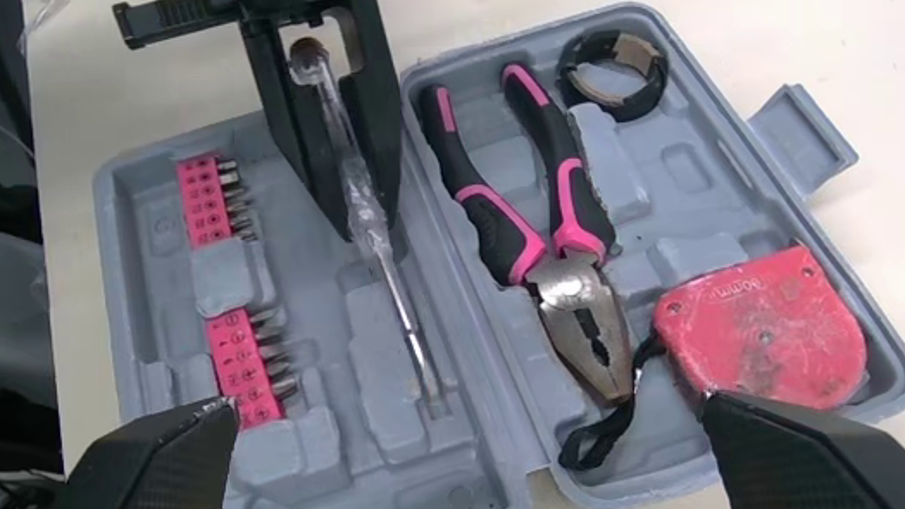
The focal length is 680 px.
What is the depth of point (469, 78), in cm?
28.8
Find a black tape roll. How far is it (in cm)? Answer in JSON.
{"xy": [617, 71], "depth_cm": 29.0}
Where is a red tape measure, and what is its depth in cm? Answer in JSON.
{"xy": [754, 326], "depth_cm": 21.6}
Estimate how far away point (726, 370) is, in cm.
21.0
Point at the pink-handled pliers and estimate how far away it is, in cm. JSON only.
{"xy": [531, 230], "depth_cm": 24.1}
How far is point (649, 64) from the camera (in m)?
0.284
